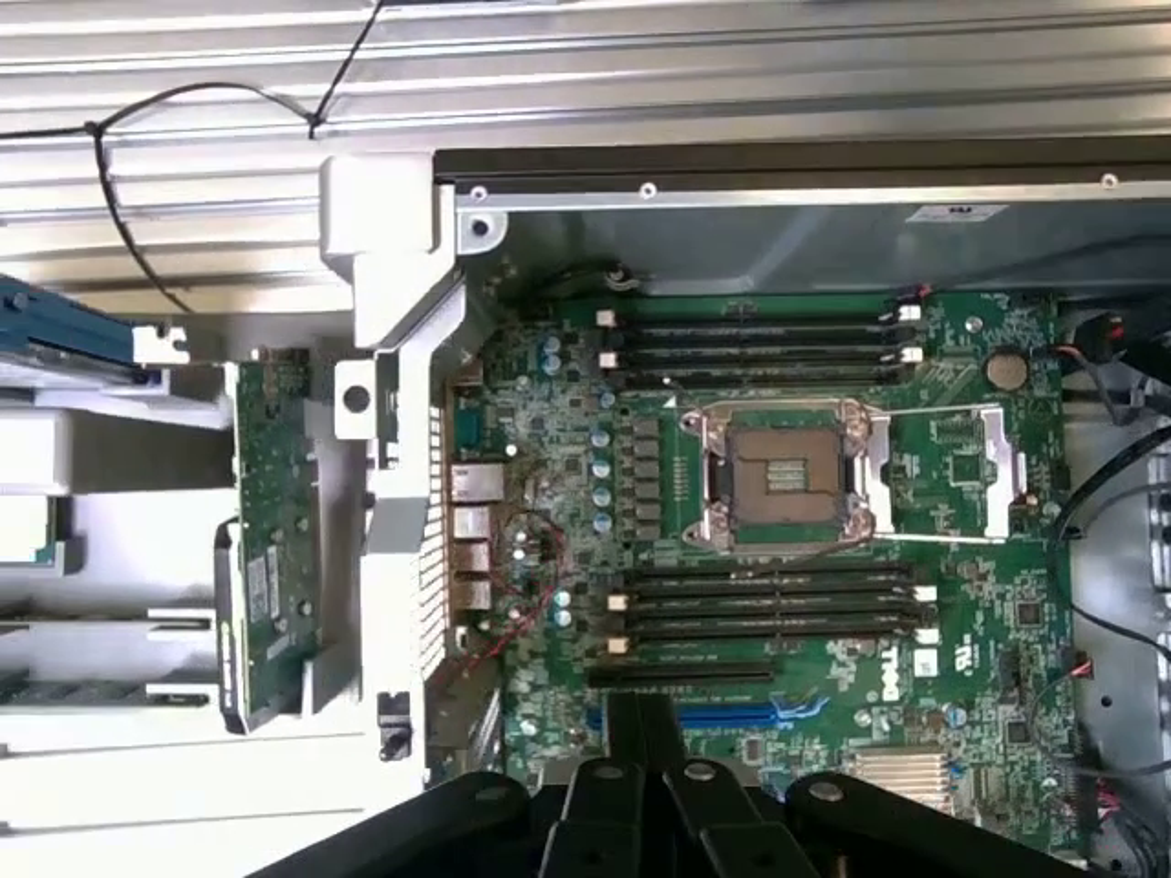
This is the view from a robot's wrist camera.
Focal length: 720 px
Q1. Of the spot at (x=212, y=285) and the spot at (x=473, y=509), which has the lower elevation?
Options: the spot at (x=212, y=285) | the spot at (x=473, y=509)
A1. the spot at (x=212, y=285)

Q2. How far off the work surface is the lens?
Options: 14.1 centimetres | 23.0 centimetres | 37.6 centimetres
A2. 37.6 centimetres

